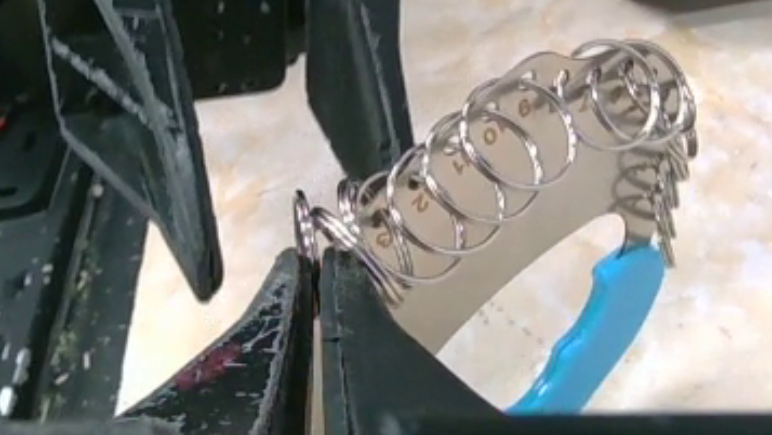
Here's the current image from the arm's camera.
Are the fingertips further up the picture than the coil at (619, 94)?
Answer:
no
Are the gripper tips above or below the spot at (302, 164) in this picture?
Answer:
below
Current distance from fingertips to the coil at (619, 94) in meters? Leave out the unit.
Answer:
0.073
